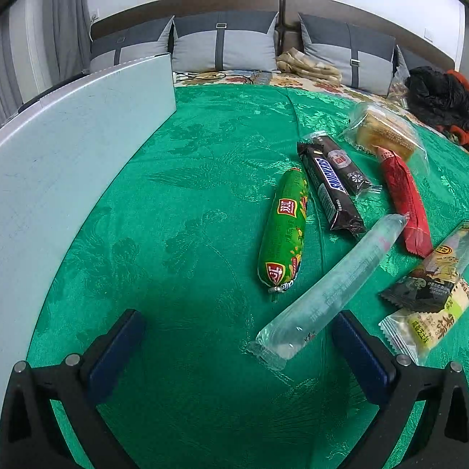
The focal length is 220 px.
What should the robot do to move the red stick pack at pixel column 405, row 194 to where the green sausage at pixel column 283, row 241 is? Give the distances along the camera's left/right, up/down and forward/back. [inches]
left: 4.8, down: 1.7, back: 1.1
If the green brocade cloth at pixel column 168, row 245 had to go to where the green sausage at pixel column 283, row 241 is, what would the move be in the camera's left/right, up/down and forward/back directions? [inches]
right: 2.8, up: 0.1, back: 0.8
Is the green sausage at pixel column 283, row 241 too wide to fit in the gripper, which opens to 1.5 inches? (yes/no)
no
